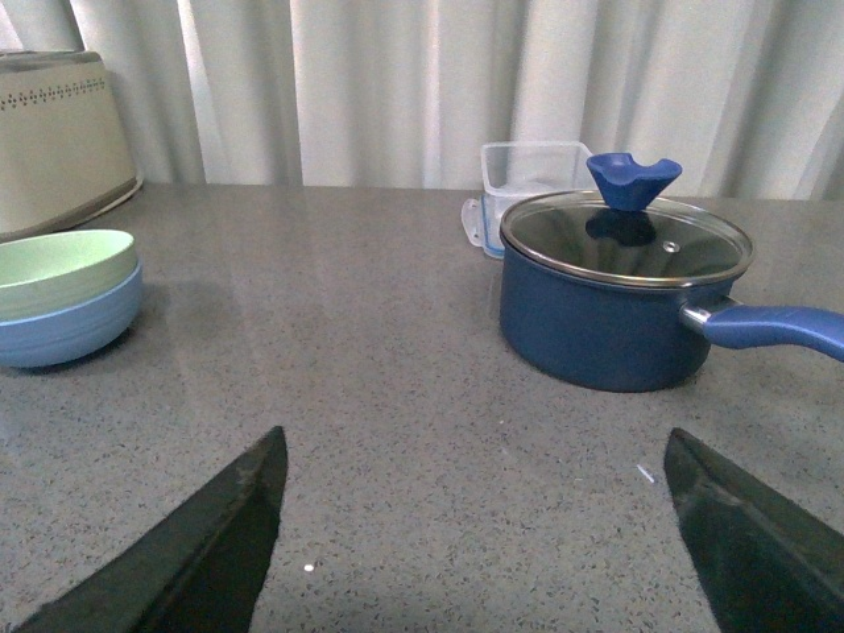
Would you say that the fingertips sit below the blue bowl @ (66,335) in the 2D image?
yes
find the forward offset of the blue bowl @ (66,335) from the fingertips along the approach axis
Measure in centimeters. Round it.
~22 cm
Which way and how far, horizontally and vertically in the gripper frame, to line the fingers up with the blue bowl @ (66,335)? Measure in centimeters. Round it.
25 cm to the left and 11 cm down
